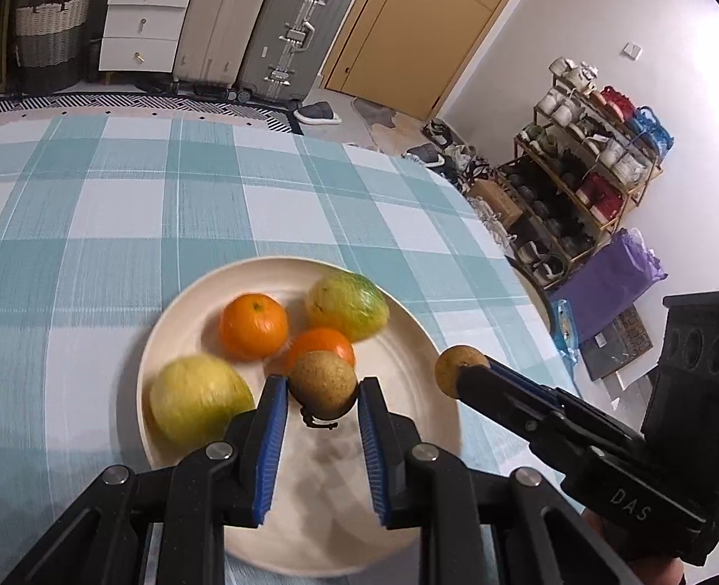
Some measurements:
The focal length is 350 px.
From the viewpoint of this photo, the surface at (126, 75) is 1292 millimeters away.
The camera is separated from the surface at (84, 343) by 186 millimeters.
Of the surface at (430, 22) and the surface at (144, 128), the more remote from the camera is the surface at (430, 22).
